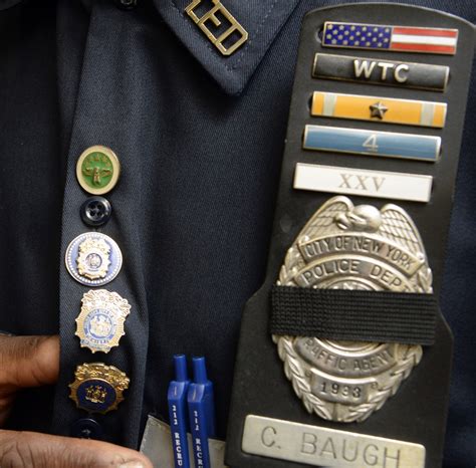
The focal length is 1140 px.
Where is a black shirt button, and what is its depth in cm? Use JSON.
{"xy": [86, 429], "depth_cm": 37.1}
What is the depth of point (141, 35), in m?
0.370
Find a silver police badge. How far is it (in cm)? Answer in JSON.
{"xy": [364, 268], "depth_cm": 33.0}
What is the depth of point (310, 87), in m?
0.336
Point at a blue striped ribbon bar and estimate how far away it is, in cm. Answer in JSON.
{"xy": [372, 143], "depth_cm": 33.1}
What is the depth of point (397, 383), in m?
0.328
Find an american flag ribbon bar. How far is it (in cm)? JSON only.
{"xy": [390, 38], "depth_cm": 33.2}
